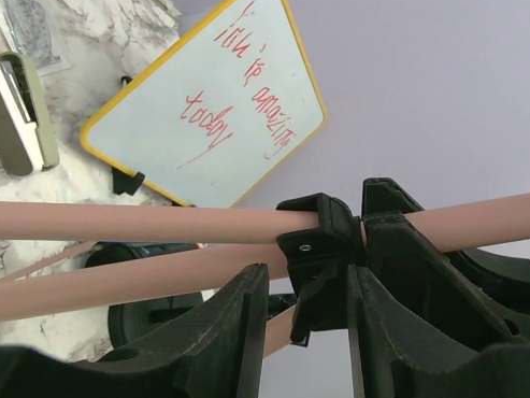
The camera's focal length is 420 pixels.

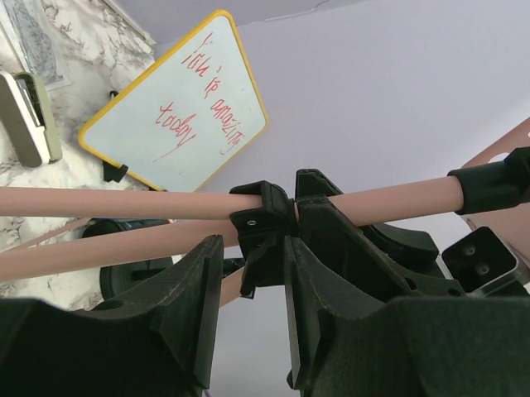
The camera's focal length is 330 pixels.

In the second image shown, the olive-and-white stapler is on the left.
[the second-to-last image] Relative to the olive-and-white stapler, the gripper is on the right.
